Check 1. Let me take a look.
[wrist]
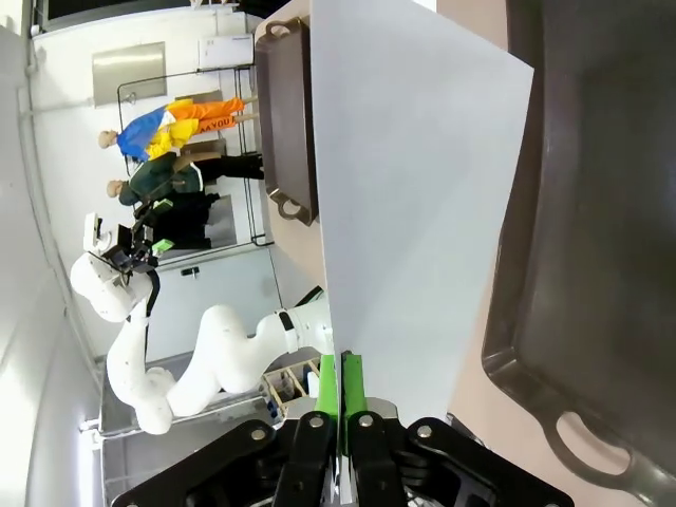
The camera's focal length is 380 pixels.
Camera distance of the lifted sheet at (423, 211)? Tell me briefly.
The camera is 0.146 m from the lifted sheet at (423, 211).

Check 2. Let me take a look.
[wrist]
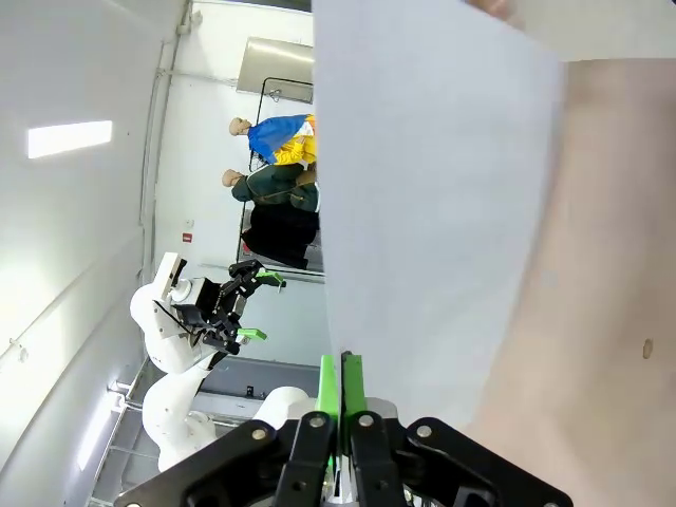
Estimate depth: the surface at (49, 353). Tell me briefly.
Looks like 2.014 m.

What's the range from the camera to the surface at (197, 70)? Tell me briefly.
It's about 3.522 m away.

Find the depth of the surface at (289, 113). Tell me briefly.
Depth: 3.784 m.

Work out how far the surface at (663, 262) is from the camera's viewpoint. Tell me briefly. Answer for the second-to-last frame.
Depth: 0.195 m.

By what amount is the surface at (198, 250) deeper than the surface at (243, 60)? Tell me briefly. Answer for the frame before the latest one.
0.789 m.

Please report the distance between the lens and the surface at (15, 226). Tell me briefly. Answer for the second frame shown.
1.621 m.

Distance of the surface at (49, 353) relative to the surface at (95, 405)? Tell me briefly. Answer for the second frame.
roughly 1.131 m

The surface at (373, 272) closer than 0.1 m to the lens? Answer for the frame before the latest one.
no

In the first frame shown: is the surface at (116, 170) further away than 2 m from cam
yes

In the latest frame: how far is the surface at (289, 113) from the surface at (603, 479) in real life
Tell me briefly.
I get 4.042 m.

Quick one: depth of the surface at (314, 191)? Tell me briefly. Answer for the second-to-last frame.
Close to 0.672 m.

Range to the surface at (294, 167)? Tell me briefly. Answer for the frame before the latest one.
Looks like 0.762 m.

